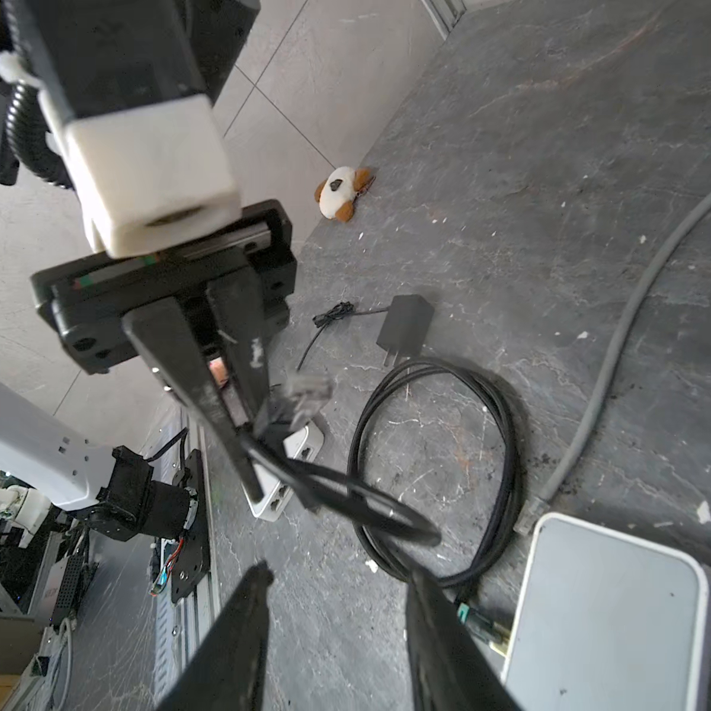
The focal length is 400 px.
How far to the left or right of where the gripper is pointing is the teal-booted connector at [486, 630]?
It comes to 80 millimetres right.
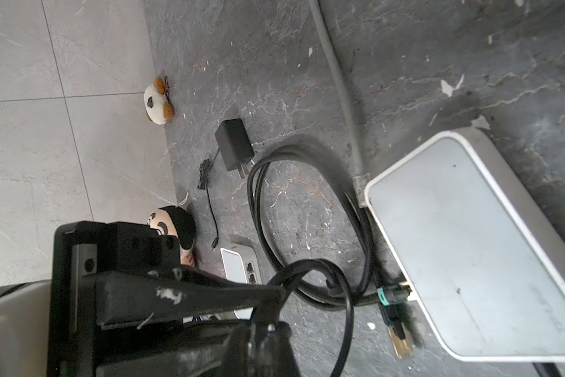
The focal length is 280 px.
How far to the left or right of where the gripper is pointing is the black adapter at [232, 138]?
It comes to 32 millimetres left.
